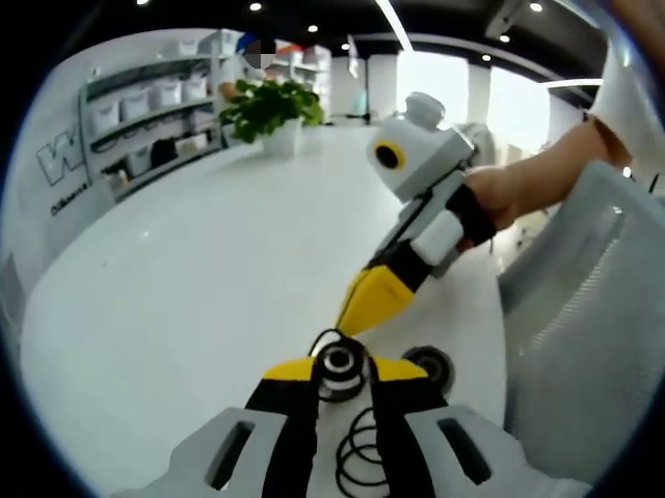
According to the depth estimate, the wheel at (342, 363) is 0.121 m from the camera.
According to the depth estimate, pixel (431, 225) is 0.118 m from the camera.
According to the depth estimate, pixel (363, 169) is 0.516 m from the camera.
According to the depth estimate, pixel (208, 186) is 0.499 m from the camera.
